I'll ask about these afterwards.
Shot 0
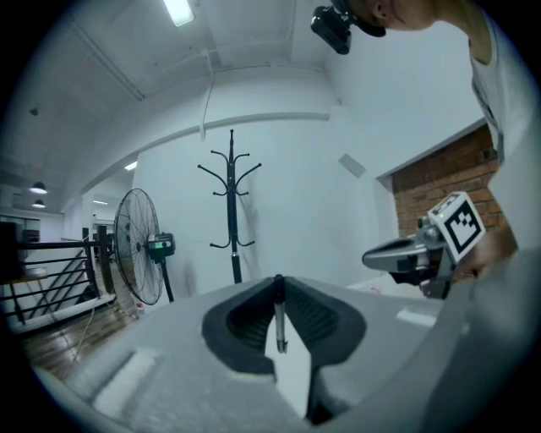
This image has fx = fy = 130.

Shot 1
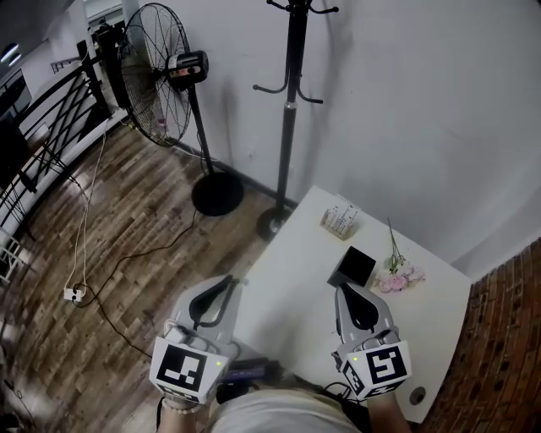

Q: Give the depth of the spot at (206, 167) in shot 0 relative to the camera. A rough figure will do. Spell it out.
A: nine hundred eighty-two millimetres
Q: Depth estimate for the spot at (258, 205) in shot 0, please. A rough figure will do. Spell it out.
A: nine hundred fifty-three millimetres
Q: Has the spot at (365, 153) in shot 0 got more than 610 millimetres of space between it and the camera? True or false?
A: true
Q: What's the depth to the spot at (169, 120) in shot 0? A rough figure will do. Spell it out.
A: one thousand three millimetres
